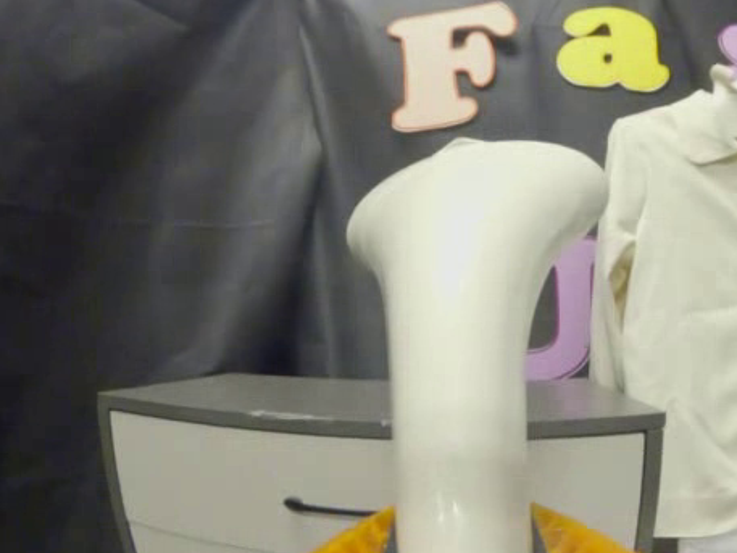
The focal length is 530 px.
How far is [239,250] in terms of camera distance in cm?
83.9

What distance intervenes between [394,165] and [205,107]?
0.38 m

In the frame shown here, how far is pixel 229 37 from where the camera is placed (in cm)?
87.3

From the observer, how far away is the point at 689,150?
1.780 ft

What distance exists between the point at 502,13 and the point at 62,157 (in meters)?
0.90

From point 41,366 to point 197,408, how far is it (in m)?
0.30

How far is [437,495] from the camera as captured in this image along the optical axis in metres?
0.12

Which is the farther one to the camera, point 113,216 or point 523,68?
point 523,68

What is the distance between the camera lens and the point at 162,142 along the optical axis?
0.75 metres

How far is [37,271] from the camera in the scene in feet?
1.87

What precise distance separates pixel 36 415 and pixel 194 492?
0.964ft

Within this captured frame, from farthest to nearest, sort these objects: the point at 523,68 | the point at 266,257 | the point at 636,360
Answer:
1. the point at 523,68
2. the point at 266,257
3. the point at 636,360

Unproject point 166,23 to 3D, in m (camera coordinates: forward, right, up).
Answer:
(0.717, -0.346, 0.457)

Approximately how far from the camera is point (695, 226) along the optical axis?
1.702ft

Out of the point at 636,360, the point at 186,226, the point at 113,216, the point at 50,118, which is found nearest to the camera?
the point at 636,360

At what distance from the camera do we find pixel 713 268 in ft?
1.64

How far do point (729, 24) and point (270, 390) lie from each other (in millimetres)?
1288

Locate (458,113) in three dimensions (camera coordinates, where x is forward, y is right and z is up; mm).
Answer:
(972, 166, 364)

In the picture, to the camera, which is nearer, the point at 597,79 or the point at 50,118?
the point at 50,118

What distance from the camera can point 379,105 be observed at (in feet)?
3.31

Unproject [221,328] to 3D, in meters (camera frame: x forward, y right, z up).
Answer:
(0.786, -0.227, -0.089)

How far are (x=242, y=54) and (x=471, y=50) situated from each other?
45.8cm

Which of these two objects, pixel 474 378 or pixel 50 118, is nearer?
pixel 474 378
